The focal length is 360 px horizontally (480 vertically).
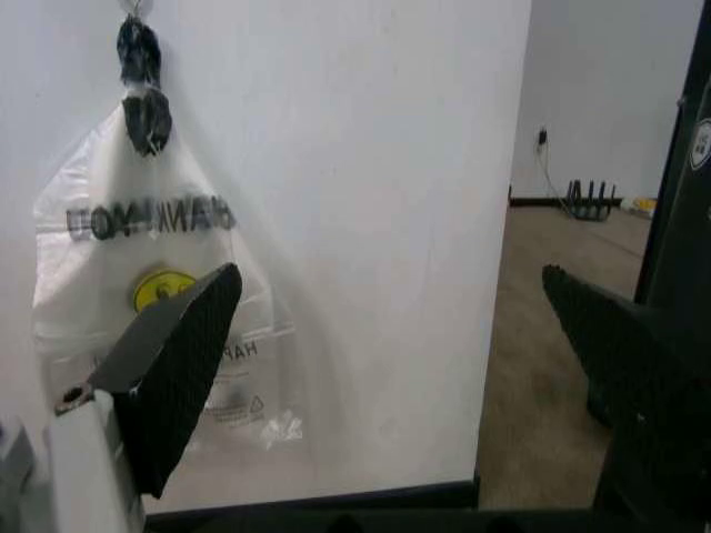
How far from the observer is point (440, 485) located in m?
0.674

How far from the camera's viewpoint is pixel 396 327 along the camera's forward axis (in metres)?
0.582

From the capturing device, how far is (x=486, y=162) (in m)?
0.538

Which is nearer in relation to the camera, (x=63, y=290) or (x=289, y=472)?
(x=63, y=290)

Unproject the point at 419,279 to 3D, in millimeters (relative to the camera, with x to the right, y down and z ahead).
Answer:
(106, 13, 568)

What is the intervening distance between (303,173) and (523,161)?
8.678 feet

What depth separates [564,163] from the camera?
8.976 feet

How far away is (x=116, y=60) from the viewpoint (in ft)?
1.449

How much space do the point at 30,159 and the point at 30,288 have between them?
0.134 meters

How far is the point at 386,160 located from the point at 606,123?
9.690 feet

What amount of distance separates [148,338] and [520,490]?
2.727 ft

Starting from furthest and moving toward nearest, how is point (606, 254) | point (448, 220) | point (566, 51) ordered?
point (566, 51)
point (606, 254)
point (448, 220)

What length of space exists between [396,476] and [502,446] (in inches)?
12.88

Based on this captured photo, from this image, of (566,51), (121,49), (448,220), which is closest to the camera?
(121,49)

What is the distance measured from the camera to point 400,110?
0.503 metres

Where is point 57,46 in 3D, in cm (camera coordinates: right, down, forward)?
(-35.5, -20.0, 43.0)

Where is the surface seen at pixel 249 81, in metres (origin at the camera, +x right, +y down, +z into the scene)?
(-0.133, -0.182, 0.468)

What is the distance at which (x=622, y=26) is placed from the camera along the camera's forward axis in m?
2.569

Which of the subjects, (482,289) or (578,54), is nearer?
(482,289)

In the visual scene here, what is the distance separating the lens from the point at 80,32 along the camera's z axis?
1.411ft

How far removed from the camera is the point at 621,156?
274.5 cm

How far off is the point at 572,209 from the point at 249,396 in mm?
2966

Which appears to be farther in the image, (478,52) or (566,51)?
(566,51)
